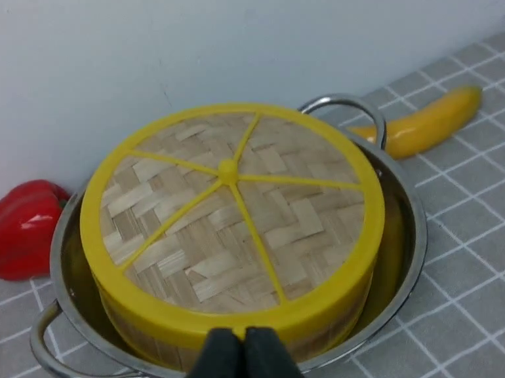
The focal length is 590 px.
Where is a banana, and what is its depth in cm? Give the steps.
Location: (420, 130)
Edges: (426, 105), (443, 139)
Size in the image = √((443 − 426)² + (139 − 105)²) = 38 px
Real size ≈ 3.8 cm
Distance = focal length × real size / size in the image = 590 × 3.8 / 38 = 59.0 cm
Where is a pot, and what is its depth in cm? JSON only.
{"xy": [400, 258], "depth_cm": 43.2}
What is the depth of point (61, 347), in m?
0.468
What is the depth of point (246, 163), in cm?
44.9
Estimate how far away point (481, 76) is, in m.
0.704
